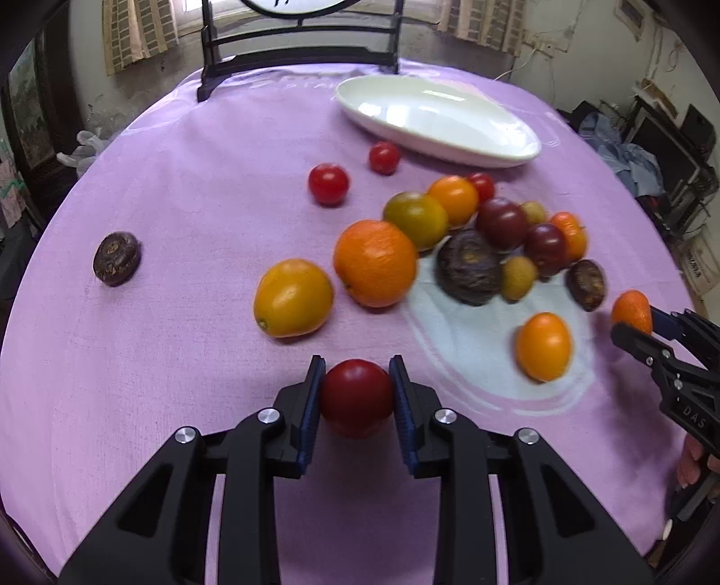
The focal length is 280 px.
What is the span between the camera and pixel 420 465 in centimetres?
6.2

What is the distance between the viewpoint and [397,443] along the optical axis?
4.62 inches

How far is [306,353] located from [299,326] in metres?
0.022

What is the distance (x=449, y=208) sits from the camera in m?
0.171

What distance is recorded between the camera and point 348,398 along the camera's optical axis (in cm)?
9.2

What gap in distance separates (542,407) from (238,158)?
310 mm

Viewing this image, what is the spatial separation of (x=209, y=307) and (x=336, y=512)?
12.9 centimetres

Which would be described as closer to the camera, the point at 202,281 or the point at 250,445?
the point at 250,445

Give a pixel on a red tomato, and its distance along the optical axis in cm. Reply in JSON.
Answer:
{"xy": [357, 397], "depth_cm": 9.1}

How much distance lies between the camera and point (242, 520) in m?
0.038

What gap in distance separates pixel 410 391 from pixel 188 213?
0.665ft

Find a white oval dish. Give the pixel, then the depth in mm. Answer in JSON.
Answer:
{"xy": [437, 119], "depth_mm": 289}

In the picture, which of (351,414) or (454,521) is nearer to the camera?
(454,521)

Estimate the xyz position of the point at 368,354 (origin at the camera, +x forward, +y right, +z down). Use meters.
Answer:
(0.140, 0.007, 0.030)

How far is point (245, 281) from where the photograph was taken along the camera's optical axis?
0.516 feet

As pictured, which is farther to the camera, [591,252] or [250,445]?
[591,252]

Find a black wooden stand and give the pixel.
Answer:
[299, 50]

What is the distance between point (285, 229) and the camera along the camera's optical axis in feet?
0.591

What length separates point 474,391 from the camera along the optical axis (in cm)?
13.1

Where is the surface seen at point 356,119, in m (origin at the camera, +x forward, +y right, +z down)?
(0.230, 0.001, -0.171)

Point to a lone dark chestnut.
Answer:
[117,258]
